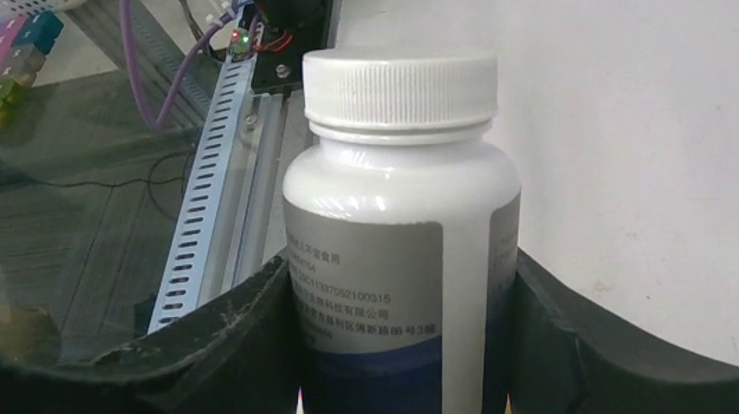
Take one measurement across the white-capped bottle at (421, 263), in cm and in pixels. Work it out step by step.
True size ≈ 4.7 cm
Opposite edges: (289, 263), (516, 263)
Size in pixels = 516 - 289 = 227 px
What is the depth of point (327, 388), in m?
0.110
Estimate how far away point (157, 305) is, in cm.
41.7
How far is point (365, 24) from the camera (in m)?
0.529
